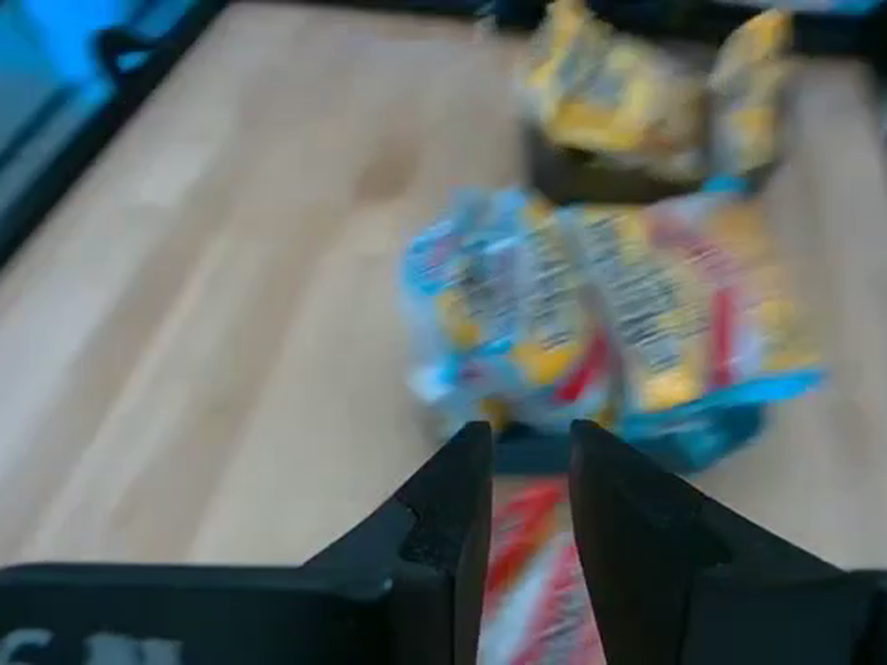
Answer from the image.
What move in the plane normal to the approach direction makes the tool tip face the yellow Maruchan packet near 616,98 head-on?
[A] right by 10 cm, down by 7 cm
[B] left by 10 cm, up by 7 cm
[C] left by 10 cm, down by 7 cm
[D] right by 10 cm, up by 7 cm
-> D
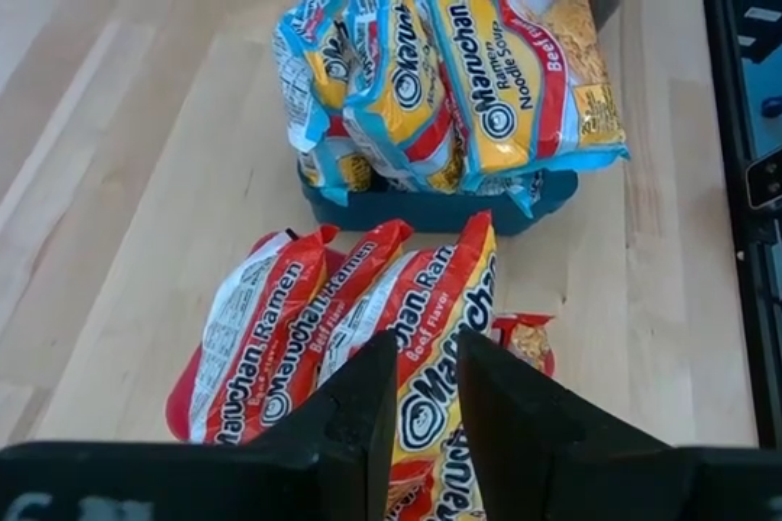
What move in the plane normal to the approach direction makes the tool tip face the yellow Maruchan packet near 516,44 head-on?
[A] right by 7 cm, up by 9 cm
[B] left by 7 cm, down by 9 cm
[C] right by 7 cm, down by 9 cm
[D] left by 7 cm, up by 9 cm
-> A
